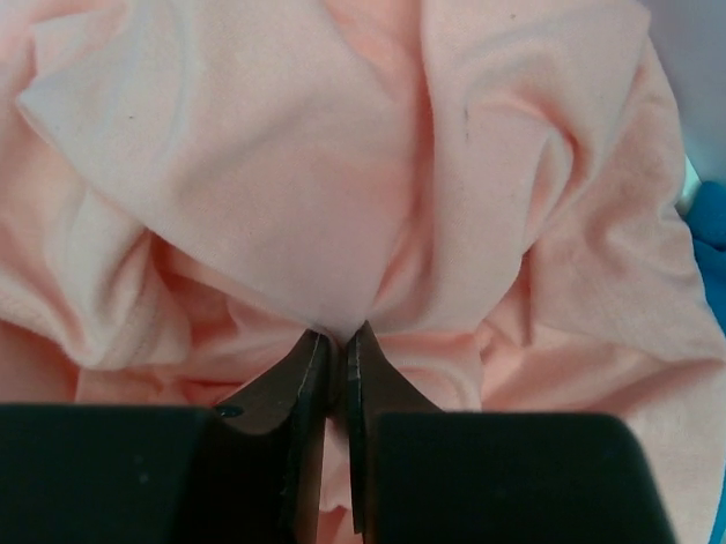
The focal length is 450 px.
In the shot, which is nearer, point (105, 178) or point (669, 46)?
point (105, 178)

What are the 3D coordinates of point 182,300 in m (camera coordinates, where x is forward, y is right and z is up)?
(0.150, -0.060, -0.010)

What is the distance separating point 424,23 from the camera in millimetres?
121

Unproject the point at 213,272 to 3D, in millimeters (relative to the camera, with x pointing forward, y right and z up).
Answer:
(135, -45, 0)

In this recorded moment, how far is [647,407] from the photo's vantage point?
0.476 feet

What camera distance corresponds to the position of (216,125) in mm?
117

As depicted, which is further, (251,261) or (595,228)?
(595,228)

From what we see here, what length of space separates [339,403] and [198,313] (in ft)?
0.192

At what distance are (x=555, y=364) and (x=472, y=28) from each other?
0.111m

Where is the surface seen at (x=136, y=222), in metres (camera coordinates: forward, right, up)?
(0.126, -0.063, 0.014)

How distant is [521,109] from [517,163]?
16mm

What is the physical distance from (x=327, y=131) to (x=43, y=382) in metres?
0.135

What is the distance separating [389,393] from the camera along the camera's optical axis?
86 millimetres

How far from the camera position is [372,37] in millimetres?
128

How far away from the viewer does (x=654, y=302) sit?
0.474 ft

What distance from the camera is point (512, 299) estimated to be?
160mm

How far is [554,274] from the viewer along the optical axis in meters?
0.153

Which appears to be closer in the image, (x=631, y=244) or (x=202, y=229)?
(x=202, y=229)

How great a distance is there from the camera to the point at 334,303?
0.131 metres

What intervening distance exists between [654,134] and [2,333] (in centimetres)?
22.8

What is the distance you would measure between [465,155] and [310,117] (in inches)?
1.73
